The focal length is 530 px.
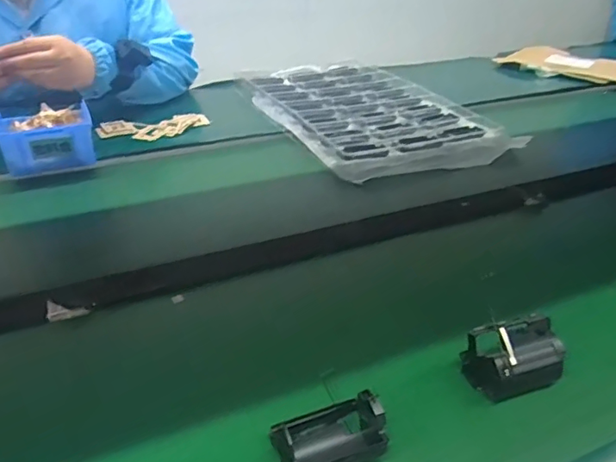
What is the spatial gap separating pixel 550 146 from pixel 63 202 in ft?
3.347

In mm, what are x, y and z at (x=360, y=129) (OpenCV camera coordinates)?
(83, -160, 834)

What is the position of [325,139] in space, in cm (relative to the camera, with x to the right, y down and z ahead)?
(2.6, -13.6, 78.2)

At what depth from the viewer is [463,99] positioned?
1.429 m

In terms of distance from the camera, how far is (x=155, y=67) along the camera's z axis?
93.5 centimetres

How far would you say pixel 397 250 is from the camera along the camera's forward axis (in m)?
0.592

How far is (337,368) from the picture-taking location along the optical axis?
560 millimetres

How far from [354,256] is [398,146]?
26.9 cm

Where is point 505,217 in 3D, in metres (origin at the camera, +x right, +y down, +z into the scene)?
(0.238, -0.016, 0.636)

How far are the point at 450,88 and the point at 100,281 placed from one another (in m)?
1.166

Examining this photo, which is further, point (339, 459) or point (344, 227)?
point (344, 227)

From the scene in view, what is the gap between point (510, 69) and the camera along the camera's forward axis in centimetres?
124.2

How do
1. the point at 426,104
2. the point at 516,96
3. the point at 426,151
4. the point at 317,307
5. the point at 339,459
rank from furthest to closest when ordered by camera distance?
the point at 516,96 > the point at 426,104 > the point at 426,151 > the point at 317,307 > the point at 339,459

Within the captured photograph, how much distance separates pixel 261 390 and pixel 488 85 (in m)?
1.062

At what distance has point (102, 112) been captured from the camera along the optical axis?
950 mm

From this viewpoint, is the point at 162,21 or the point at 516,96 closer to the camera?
the point at 162,21

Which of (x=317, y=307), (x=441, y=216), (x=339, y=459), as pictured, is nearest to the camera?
(x=339, y=459)

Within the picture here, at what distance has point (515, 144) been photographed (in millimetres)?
816

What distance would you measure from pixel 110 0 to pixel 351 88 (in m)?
0.475

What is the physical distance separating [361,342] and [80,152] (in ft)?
1.523

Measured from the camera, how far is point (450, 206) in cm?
64.3

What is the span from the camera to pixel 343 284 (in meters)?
0.559
